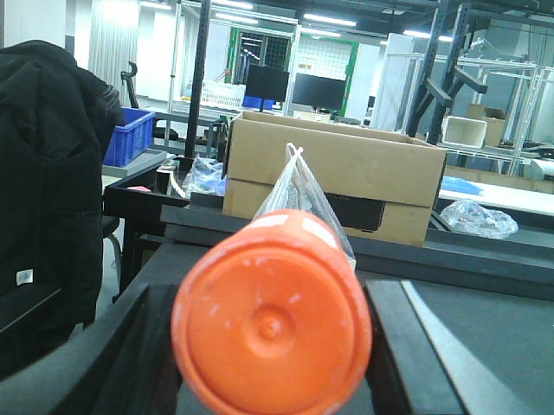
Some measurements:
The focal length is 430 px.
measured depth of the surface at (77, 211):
95 cm
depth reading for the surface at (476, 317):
81 cm
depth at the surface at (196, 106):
186 cm
